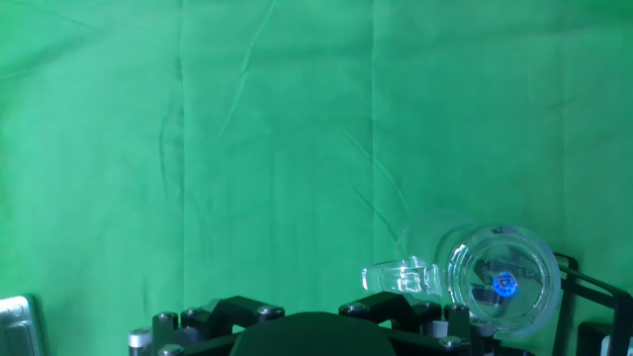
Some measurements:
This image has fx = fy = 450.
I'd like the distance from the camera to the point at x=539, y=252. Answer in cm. Around 29.4 cm.
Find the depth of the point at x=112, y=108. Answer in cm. Around 42.3 cm.
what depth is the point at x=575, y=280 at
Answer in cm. Around 41.5 cm.
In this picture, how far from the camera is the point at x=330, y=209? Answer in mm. Around 427 mm.
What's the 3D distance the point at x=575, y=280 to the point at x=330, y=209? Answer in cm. Around 23.5 cm.
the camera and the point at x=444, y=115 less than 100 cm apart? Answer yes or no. Yes.
